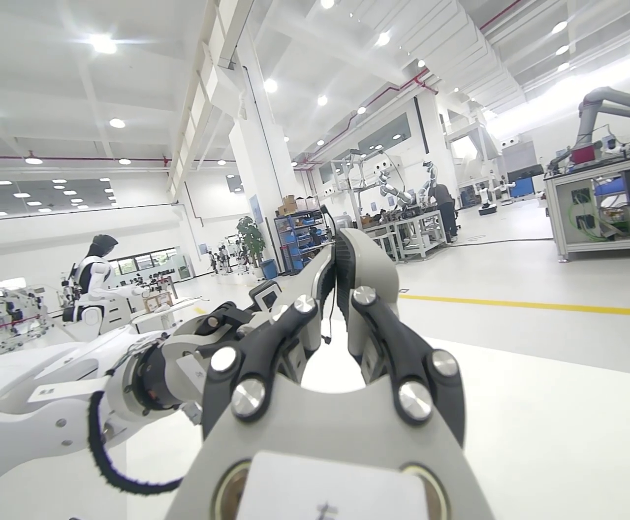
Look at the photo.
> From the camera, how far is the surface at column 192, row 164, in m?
The surface at column 192, row 164 sits about 6.863 m away.
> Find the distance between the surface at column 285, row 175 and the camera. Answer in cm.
Depth: 470.4 cm.
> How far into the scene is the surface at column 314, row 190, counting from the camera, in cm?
Close to 765.0 cm.
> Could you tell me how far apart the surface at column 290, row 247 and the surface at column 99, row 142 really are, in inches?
About 229.8 in apart.
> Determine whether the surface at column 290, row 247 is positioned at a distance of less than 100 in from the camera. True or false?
false
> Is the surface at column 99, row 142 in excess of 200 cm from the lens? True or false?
true
